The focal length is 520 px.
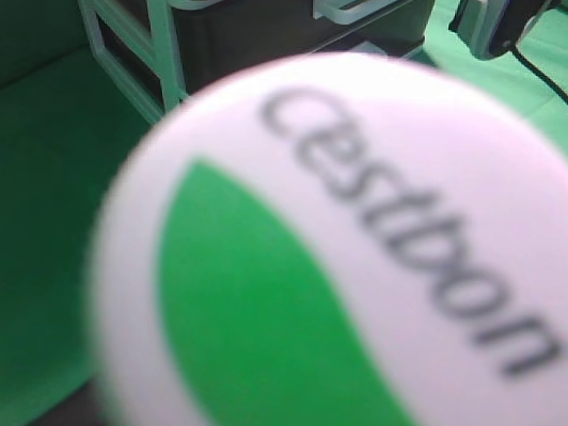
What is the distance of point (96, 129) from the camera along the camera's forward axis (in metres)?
0.495

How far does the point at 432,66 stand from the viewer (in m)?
0.569

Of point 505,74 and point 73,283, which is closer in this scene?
point 73,283

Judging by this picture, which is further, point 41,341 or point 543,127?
point 543,127

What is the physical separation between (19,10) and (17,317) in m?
0.306

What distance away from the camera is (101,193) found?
1.497 feet

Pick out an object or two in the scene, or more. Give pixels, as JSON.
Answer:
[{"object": "bottle", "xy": [352, 281]}]

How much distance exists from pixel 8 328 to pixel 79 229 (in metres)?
0.093

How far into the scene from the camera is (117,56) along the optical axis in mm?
511

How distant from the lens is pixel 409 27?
1.755 feet

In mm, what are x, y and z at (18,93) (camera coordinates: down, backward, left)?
(-118, -512, 262)

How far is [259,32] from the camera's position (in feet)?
1.328

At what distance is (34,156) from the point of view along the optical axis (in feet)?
1.551

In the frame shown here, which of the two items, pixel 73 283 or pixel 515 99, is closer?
pixel 73 283

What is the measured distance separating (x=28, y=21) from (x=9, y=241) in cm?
23.7

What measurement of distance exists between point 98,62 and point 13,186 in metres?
0.161

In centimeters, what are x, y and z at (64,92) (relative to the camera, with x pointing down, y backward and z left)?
(-12.0, -51.7, 21.8)

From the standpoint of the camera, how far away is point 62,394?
0.367 meters
